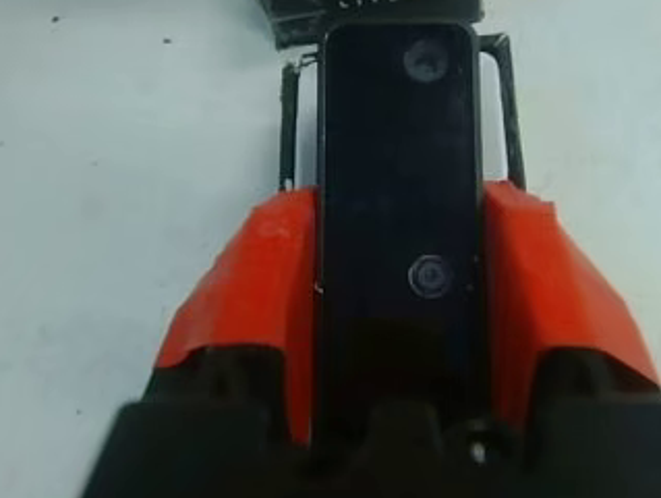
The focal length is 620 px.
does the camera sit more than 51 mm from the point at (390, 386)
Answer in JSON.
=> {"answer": true}
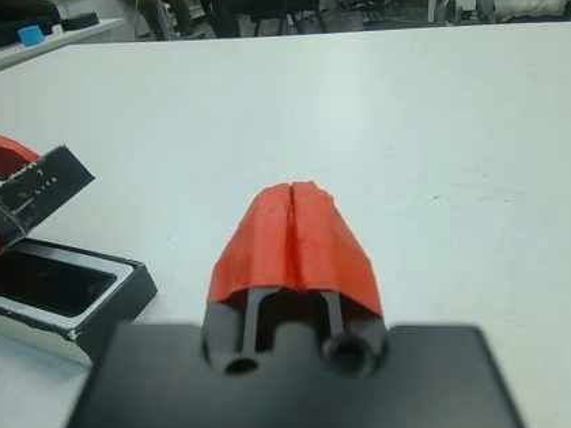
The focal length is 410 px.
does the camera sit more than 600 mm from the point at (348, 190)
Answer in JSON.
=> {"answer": false}
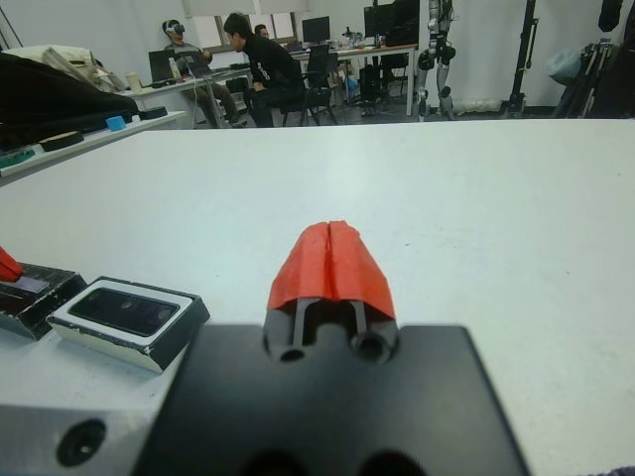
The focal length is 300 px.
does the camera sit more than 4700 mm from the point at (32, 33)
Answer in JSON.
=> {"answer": false}
